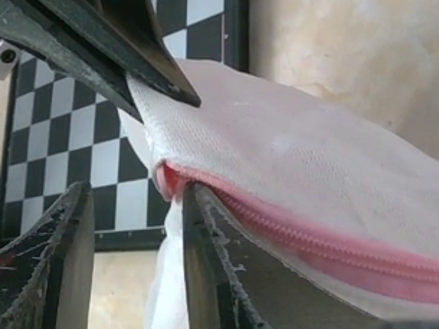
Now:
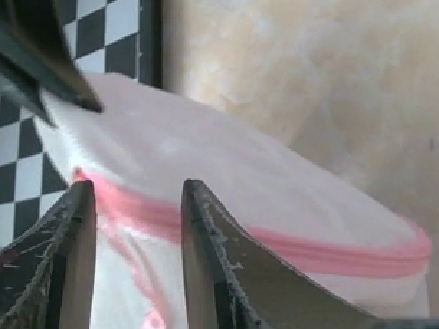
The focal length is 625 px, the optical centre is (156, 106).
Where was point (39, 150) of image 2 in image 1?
[116, 135]
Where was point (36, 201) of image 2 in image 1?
[112, 189]
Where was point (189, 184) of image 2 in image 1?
moved
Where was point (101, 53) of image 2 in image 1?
[182, 35]
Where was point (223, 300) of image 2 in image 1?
on the gripper
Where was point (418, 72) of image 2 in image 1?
out of view
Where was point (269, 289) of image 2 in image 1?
on the gripper
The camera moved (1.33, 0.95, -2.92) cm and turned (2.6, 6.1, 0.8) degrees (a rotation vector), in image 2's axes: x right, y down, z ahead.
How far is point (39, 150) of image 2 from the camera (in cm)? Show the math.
Match in image 1: (116, 135)
Lens distortion: small
Without the rotation = (116, 135) rotated by (-2.6, -6.1, -0.8) degrees = (49, 165)
Shift in y = 165 − 150 = 15 px
Pixels from centre = 165 − 106 = 59 px
Depth = (focal length × move down − pixels from centre × move ahead) / shift = (625 × 0.95 − 59 × (-2.92)) / 15 = (593.75 − (-172.28)) / 15 = 766.03 / 15 = 51.1 cm
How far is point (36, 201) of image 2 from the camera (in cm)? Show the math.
Match in image 1: (112, 189)
Lens distortion: small
Without the rotation = (112, 189) rotated by (-2.6, -6.1, -0.8) degrees = (45, 220)
Shift in y = 220 − 201 = 19 px
Pixels from centre = 220 − 106 = 114 px
Depth = (focal length × move down − pixels from centre × move ahead) / shift = (625 × 0.95 − 114 × (-2.92)) / 19 = (593.75 − (-332.88)) / 19 = 926.63 / 19 = 48.8 cm
